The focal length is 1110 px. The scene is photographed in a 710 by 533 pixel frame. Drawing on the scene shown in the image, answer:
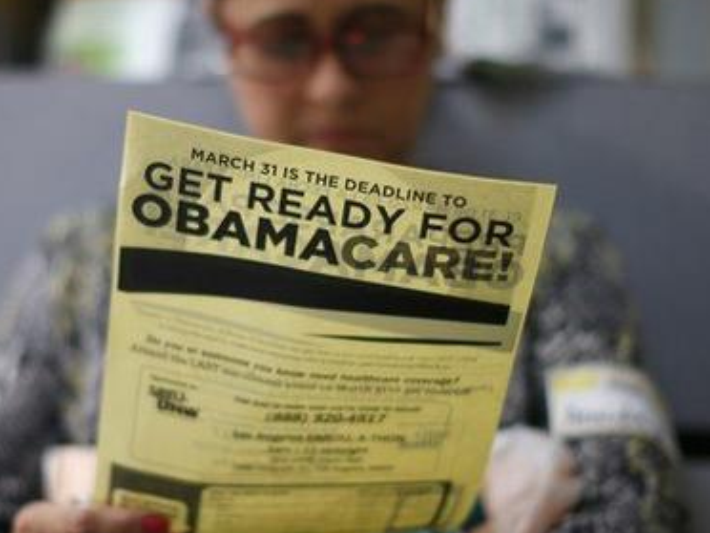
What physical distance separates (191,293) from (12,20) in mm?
921

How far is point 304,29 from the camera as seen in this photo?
0.74m

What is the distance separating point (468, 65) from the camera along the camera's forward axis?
1032 mm

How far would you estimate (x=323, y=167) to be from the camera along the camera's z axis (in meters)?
0.52

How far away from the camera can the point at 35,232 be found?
107 centimetres

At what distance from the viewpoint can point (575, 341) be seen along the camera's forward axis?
0.77 meters

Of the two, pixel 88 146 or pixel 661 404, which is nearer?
pixel 661 404

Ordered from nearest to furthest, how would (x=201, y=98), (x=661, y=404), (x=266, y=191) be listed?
(x=266, y=191) → (x=661, y=404) → (x=201, y=98)

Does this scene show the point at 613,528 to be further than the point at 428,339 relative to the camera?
Yes

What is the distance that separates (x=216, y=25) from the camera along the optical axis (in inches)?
34.0

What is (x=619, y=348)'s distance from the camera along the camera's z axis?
771 mm

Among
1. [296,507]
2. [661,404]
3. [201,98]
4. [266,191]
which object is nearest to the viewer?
[266,191]

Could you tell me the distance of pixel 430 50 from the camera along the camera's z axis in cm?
81

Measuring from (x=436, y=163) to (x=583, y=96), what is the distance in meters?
0.47

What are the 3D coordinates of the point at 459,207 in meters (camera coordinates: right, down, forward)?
(0.05, -0.03, 0.54)

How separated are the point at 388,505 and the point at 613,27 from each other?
924 millimetres

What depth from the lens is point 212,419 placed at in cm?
57

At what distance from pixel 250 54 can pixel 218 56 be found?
1.88ft

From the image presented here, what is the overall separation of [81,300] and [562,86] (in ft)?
1.56

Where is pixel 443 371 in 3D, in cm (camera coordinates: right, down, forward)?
(4, 5, 57)

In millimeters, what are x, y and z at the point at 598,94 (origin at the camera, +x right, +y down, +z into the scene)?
(220, -156, 1011)

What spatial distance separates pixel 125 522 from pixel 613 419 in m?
0.31
